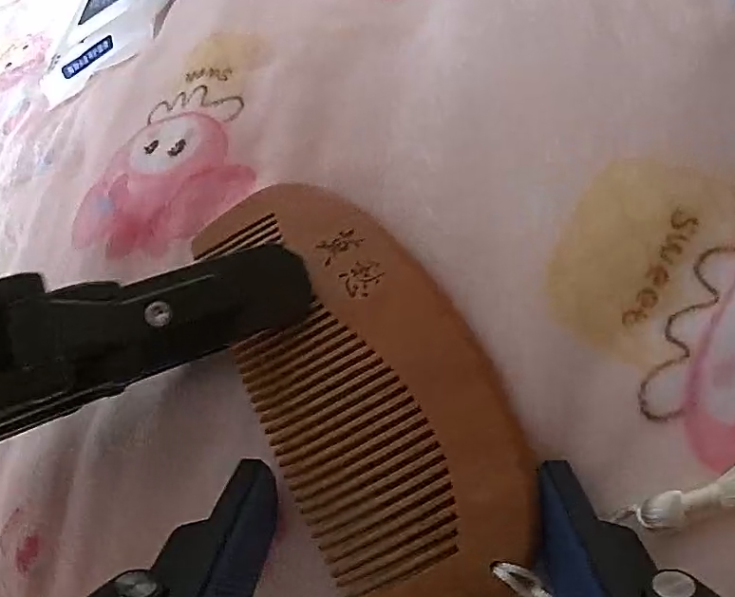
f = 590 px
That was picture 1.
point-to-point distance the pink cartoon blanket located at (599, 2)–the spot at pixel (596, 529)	128 mm
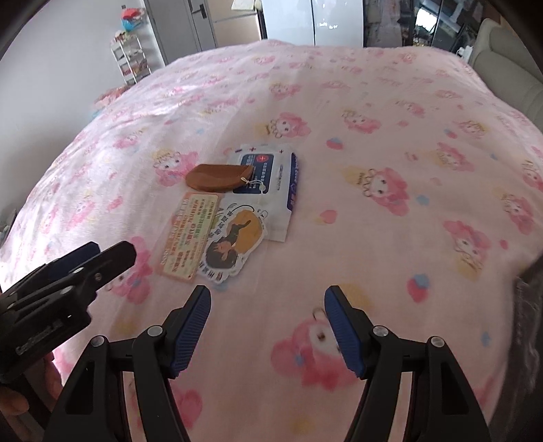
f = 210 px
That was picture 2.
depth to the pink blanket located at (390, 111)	374 mm
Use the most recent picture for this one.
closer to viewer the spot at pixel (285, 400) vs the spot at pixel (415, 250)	the spot at pixel (285, 400)
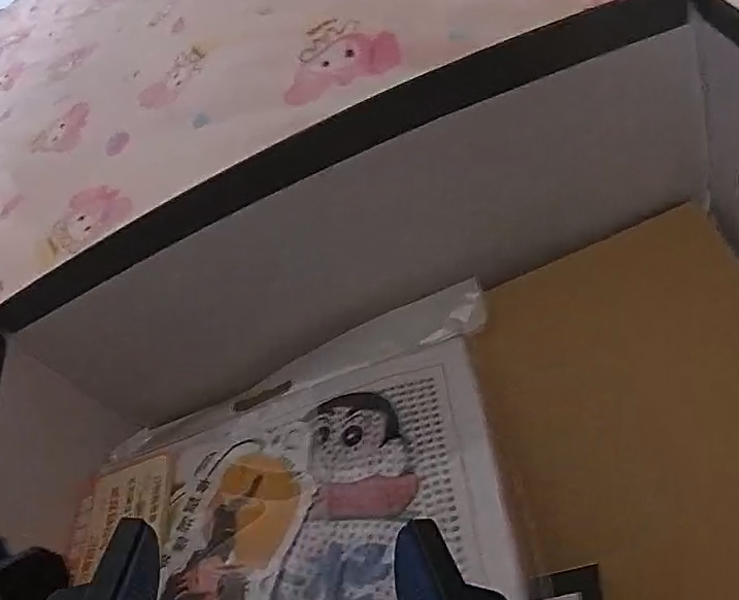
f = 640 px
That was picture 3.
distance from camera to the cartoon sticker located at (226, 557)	191 mm
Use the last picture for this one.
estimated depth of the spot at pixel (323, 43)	439 mm
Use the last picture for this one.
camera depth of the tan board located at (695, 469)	176 mm
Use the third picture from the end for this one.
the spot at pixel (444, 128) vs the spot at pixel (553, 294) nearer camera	the spot at pixel (553, 294)
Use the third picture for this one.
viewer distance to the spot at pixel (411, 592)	101 mm
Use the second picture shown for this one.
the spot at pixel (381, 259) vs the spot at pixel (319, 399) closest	the spot at pixel (319, 399)
